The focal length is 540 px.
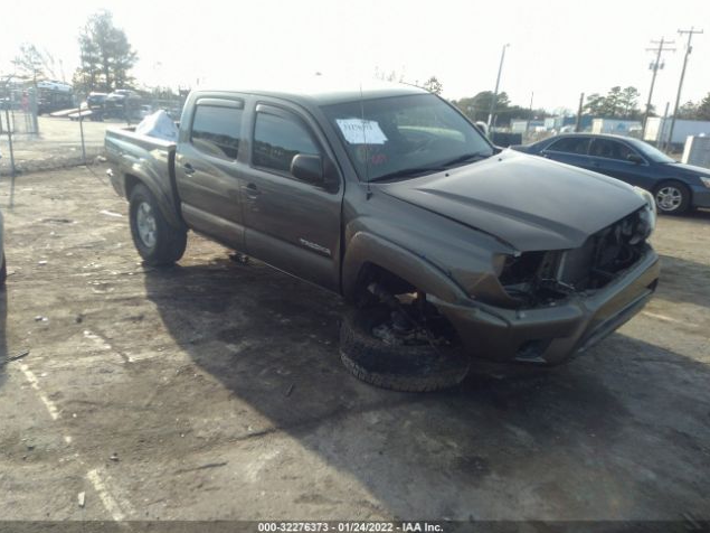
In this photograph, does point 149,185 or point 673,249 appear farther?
point 673,249

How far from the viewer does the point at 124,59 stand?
212 ft

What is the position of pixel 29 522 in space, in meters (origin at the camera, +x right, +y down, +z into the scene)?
(-1.46, 1.15, 2.40)

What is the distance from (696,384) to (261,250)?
10.9 feet

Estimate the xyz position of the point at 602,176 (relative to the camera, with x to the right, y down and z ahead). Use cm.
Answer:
(183, -67, 396)

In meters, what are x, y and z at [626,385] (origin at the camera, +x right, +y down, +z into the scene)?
(1.86, 0.81, 3.66)

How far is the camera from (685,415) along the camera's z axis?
331 centimetres

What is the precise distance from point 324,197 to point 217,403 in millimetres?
1516

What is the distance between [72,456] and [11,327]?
2014 millimetres

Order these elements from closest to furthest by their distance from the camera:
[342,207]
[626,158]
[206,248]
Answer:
1. [342,207]
2. [206,248]
3. [626,158]

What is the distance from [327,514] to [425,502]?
0.47 meters

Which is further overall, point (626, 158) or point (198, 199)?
point (626, 158)

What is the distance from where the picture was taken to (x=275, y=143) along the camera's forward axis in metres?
4.11

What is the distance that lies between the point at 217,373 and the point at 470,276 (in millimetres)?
1923

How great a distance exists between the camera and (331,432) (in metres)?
3.07

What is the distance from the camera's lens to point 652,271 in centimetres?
353

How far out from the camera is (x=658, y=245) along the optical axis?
763 cm

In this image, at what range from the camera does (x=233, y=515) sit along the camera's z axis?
2.46 metres

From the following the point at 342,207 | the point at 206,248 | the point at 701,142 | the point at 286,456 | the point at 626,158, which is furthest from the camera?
the point at 701,142

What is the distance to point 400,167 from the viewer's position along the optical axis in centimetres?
372

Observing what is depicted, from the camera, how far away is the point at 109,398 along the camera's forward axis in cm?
341

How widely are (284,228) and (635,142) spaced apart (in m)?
8.63

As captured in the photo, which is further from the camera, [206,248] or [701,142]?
[701,142]
